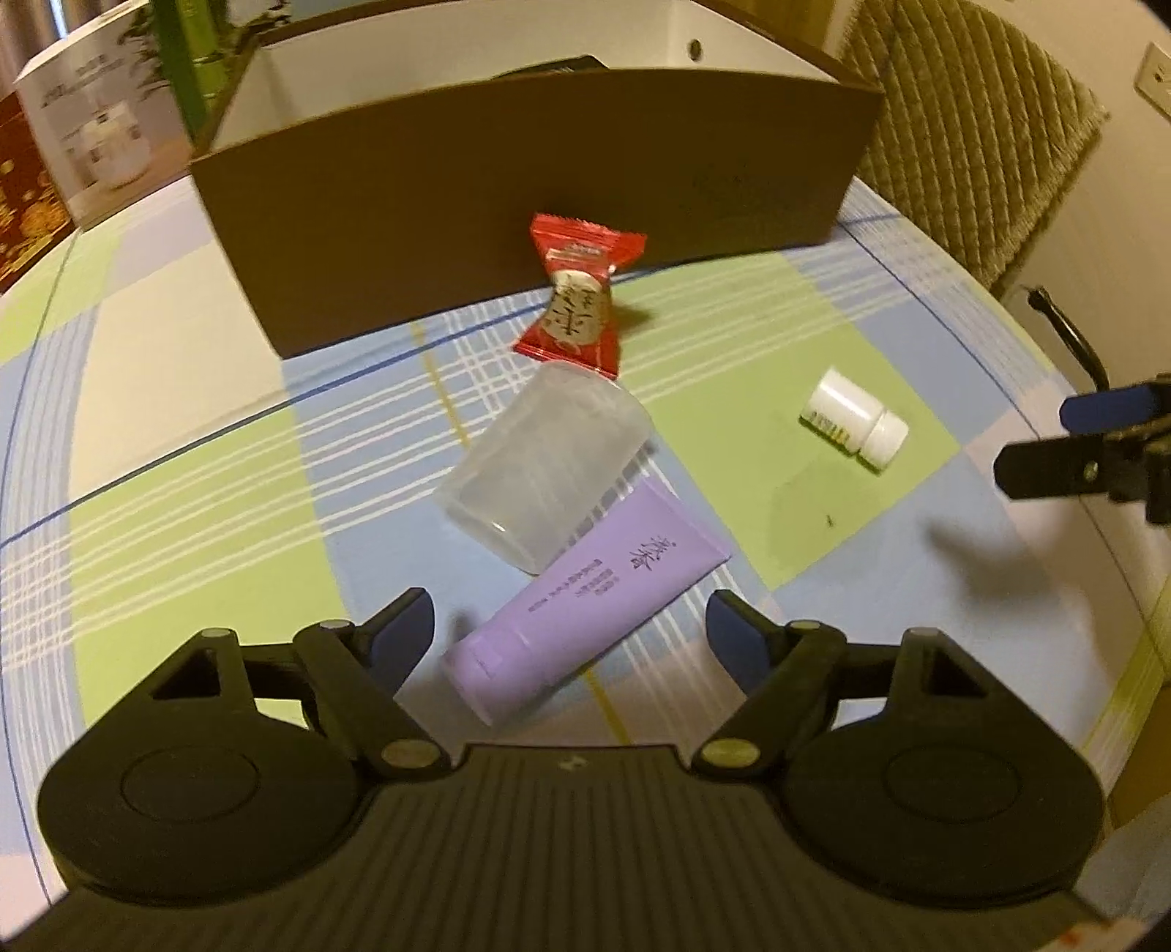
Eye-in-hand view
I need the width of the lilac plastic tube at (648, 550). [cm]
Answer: 3.4 centimetres
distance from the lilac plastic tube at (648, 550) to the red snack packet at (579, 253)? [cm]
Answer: 12.7 centimetres
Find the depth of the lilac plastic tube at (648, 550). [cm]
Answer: 19.3 centimetres
